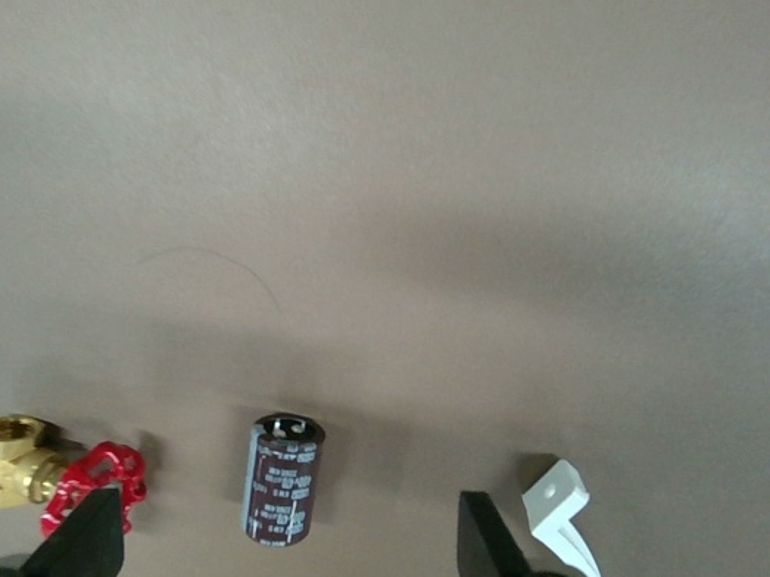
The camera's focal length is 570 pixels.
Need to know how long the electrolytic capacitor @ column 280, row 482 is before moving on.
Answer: approximately 5 centimeters
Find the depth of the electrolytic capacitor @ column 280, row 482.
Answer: approximately 22 centimeters
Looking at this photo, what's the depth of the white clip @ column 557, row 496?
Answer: approximately 22 centimeters
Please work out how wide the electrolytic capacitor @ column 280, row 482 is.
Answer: approximately 3 centimeters
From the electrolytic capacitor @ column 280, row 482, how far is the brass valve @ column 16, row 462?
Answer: approximately 12 centimeters
